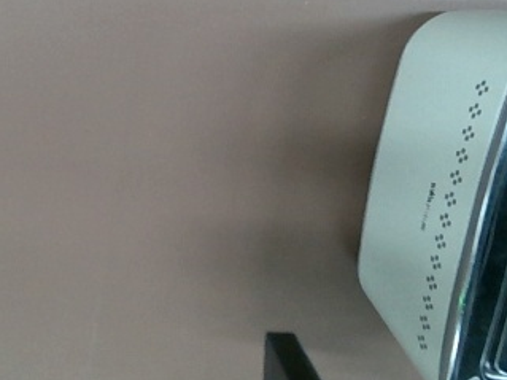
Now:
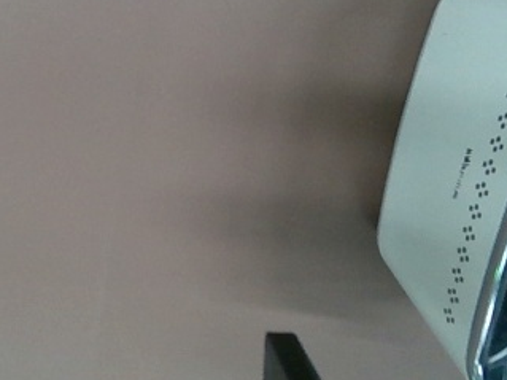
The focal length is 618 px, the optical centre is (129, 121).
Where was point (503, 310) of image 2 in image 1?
[468, 334]
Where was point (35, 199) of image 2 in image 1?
[30, 238]
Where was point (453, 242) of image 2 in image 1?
[423, 271]
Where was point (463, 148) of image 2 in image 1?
[428, 182]
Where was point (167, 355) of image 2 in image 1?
out of view
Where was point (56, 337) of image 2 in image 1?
[51, 375]
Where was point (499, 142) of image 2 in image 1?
[458, 175]
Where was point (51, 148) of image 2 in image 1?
[45, 189]
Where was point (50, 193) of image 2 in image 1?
[44, 232]
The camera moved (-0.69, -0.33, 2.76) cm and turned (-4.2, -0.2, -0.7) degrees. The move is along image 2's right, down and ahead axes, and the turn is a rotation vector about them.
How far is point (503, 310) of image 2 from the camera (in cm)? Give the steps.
Same point in image 1: (468, 334)
Lens distortion: small
Corrected for the turn = (468, 334) rotated by (4.2, 0.2, 0.7) degrees = (461, 289)
Shift in x = 461 - 503 = -42 px
Pixels from centre = 461 - 129 = 332 px
Depth = (focal length × move right - pixels from centre × move ahead) / shift = (618 × (-0.69) - 332 × 2.76) / (-42) = (-426.42 - 916.32) / (-42) = -1342.74 / (-42) = 32.0 cm
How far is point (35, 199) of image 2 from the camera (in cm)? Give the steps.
Same point in image 1: (30, 238)
Lens distortion: small
Corrected for the turn = (30, 238) rotated by (4.2, 0.2, 0.7) degrees = (32, 190)
Shift in y = 190 - 199 = -9 px, too small to triangulate
Estimated depth ≈ 50.6 cm
